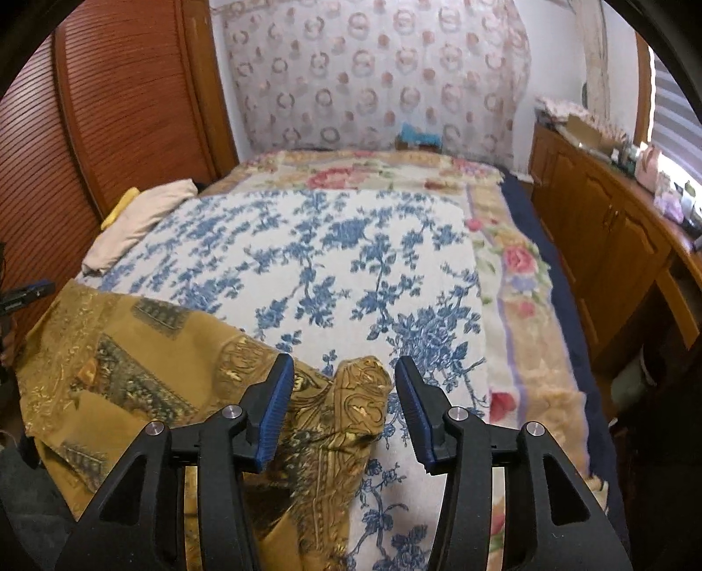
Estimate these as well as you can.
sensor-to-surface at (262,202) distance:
39.2 centimetres.
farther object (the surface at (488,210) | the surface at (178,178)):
The surface at (178,178).
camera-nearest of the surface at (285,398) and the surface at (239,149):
The surface at (285,398).
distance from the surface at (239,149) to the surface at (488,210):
216.9 centimetres.
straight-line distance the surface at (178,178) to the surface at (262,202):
101.0 centimetres.
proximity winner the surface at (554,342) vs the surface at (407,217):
The surface at (407,217).
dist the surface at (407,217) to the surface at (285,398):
28.0 centimetres.
